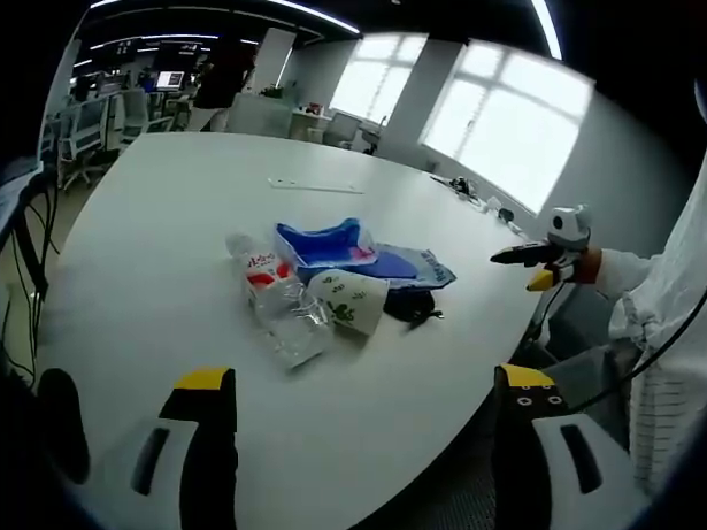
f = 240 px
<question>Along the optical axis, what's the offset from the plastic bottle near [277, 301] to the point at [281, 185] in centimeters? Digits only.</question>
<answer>32.4</answer>
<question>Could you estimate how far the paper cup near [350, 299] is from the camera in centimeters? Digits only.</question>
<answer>24.6</answer>
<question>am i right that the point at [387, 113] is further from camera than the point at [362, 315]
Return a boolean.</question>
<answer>True</answer>
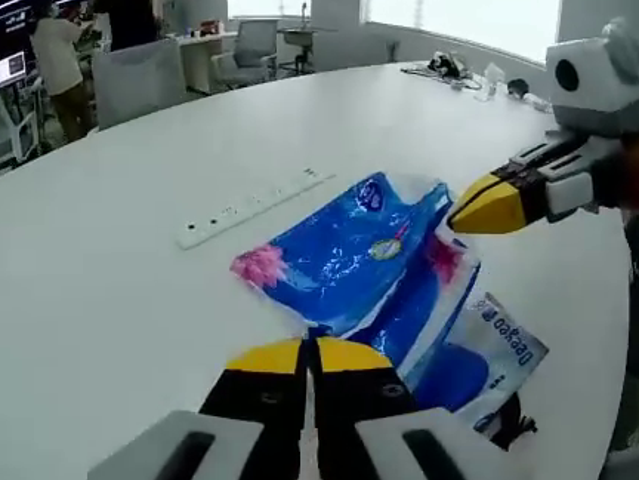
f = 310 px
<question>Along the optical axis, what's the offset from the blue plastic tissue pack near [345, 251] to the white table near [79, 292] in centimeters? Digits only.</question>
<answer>13.9</answer>
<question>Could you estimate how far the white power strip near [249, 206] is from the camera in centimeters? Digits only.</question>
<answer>45.7</answer>
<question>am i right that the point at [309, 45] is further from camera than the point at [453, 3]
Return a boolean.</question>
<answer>True</answer>
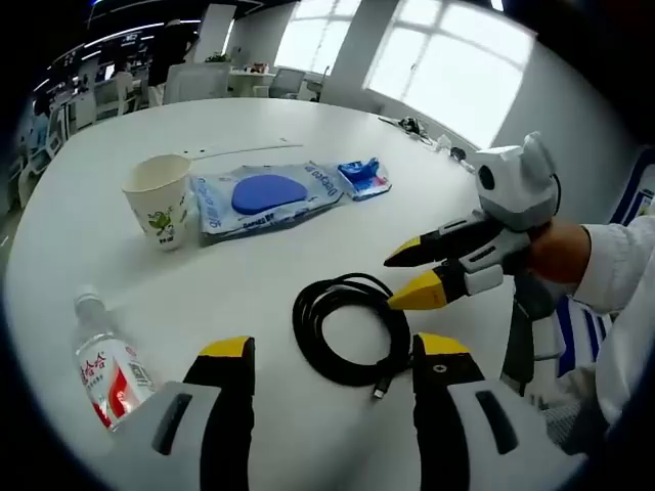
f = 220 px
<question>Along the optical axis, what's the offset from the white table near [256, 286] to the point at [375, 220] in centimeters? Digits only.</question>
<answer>14.0</answer>
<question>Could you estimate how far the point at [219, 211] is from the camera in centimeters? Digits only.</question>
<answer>22.4</answer>
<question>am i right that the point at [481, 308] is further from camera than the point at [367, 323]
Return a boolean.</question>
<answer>True</answer>
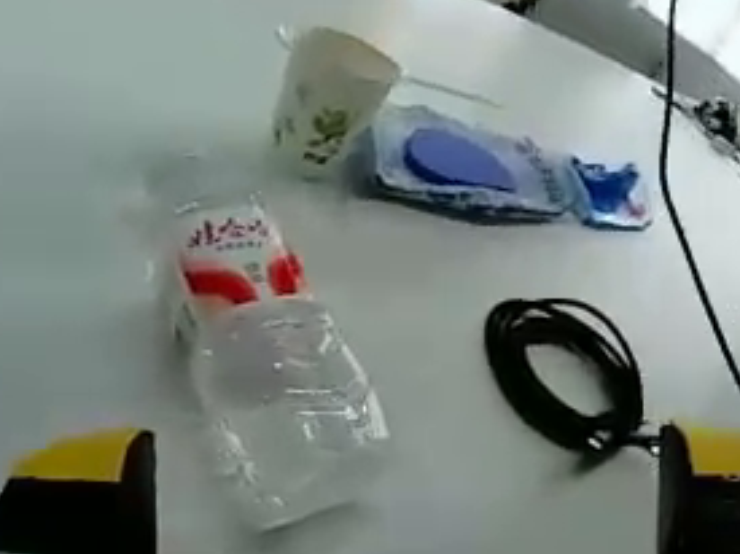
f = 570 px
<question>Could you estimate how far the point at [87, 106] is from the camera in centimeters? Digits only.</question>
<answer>30.6</answer>
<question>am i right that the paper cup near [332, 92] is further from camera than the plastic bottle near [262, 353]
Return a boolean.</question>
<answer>True</answer>
